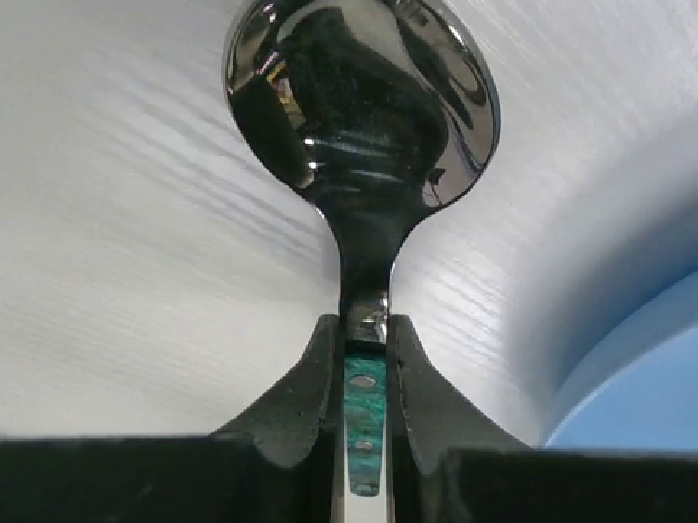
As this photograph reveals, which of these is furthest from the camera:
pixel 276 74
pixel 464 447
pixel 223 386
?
pixel 223 386

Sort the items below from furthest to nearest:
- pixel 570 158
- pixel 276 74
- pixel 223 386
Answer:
pixel 223 386 > pixel 570 158 > pixel 276 74

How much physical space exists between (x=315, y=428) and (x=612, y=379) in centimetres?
9.5

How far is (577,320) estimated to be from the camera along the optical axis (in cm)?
16.2

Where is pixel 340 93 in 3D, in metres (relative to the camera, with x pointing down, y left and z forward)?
(-0.030, 0.001, 0.101)

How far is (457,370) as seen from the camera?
0.18 m

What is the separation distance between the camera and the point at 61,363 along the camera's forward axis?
17.7 cm

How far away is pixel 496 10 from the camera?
0.10 metres

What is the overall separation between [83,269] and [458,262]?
0.312 ft

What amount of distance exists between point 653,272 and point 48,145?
0.15 m

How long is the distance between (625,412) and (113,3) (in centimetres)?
19.3

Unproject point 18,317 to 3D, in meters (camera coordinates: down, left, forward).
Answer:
(0.015, 0.091, 0.160)

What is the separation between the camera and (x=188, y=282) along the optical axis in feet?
0.49

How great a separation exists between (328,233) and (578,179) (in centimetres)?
5.9

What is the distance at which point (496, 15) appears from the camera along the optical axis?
98mm

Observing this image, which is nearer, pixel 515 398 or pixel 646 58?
pixel 646 58

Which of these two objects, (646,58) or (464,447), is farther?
(646,58)

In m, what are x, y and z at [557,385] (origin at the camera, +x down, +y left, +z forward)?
(0.042, -0.071, 0.188)

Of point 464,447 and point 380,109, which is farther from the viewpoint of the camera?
point 380,109

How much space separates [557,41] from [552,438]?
0.362 feet

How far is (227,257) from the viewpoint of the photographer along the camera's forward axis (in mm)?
144

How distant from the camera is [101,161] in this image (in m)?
0.12

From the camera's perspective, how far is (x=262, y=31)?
0.10 meters
